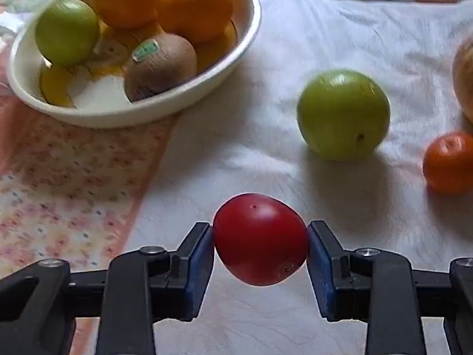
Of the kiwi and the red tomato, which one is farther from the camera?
kiwi
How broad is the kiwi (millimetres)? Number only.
49
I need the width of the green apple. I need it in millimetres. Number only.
54
